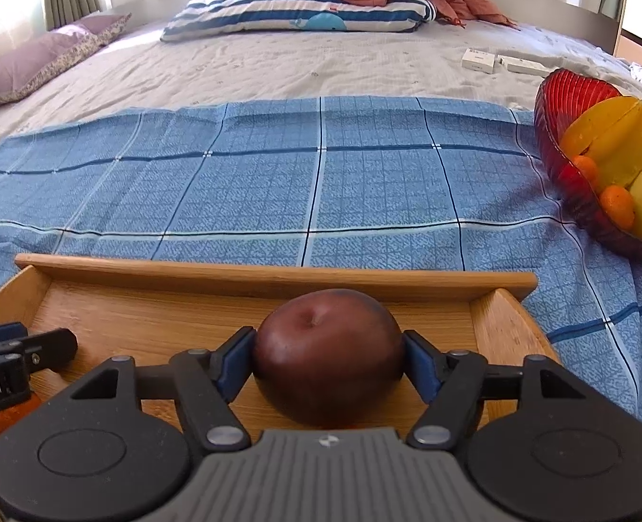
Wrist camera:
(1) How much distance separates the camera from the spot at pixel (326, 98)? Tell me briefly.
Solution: It's roughly 0.366 m from the lens.
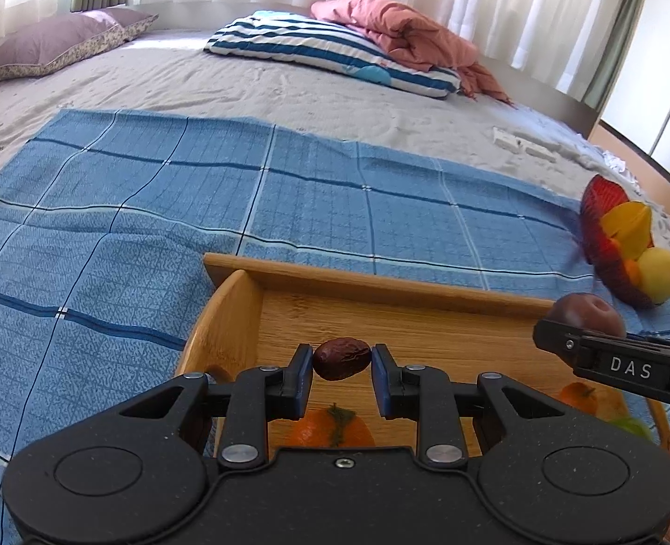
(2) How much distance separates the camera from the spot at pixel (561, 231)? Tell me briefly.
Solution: It's roughly 0.423 m from the lens.
